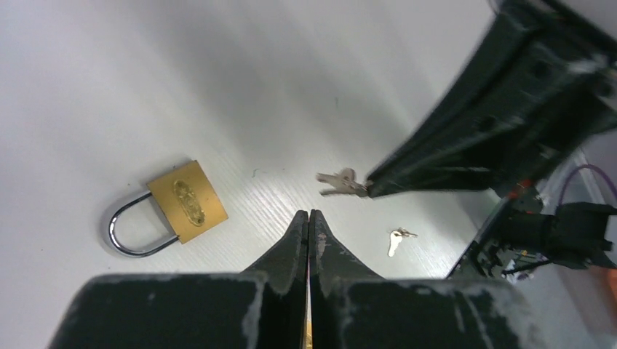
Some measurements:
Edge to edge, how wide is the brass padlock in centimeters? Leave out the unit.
5

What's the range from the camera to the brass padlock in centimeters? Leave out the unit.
30

